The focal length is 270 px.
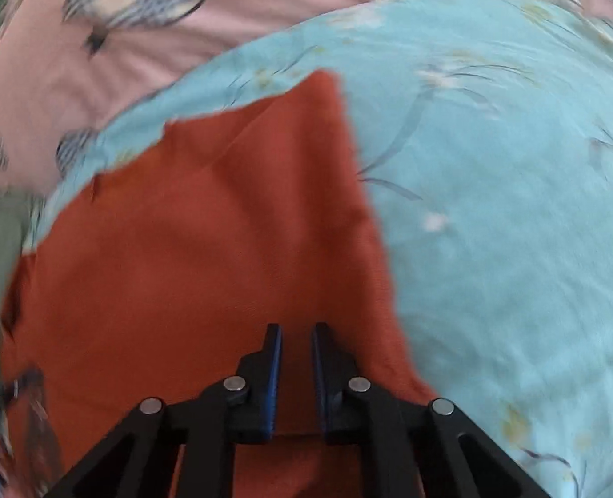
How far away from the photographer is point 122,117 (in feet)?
0.965

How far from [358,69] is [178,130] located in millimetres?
166

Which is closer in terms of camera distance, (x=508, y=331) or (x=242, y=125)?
(x=508, y=331)

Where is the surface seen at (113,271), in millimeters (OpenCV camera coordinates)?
(-161, 17, 187)

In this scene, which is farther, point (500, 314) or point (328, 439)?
point (500, 314)

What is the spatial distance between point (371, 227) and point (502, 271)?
2.57 inches

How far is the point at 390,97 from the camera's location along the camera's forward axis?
0.521ft

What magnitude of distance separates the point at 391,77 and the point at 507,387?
201 mm

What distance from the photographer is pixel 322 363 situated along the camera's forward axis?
3.38 inches

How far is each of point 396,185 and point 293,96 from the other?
87mm

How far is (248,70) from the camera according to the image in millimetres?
242

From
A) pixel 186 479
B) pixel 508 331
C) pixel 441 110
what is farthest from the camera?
pixel 441 110

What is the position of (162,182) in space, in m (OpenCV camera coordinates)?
(-0.125, -0.060, 0.209)

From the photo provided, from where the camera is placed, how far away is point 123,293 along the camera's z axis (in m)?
0.174

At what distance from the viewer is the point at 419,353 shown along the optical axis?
99mm

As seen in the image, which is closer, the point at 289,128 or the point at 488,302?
the point at 488,302

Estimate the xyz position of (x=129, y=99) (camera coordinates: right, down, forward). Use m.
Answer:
(-0.244, -0.215, 0.281)

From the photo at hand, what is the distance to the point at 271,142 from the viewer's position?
0.154 metres

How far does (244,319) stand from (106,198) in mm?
240

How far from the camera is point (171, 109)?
0.268 metres

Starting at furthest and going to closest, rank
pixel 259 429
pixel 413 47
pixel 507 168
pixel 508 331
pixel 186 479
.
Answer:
pixel 413 47 → pixel 507 168 → pixel 508 331 → pixel 259 429 → pixel 186 479

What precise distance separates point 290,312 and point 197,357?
0.197 feet

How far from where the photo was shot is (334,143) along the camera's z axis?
0.454 ft
